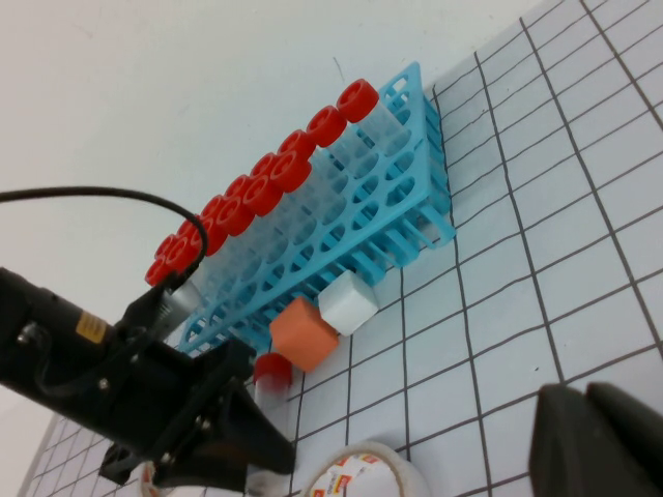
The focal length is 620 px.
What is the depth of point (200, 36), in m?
0.571
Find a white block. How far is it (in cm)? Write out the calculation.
Location: (348, 302)
Opposite edges: (326, 321), (367, 286)
Size in the image = √((367 - 326)² + (321 - 286)²) = 54 px
True size ≈ 3.7 cm
Depth = focal length × true size / size in the image = 620 × 3.7 / 54 = 42.5 cm
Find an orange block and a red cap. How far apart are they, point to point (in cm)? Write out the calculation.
Orange block: at (303, 337), depth ≈ 42.8 cm
Red cap: at (359, 97), depth ≈ 43.1 cm
Offset in the image plane ≈ 16.9 cm
Depth offset = 43.1 - 42.8 = 0.3 cm
Straight-line distance = √(offset in the image plane² + depth offset²) = √(16.9² + 0.3²) = 16.9 cm
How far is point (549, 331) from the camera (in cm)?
31.9
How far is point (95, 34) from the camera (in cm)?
57.4
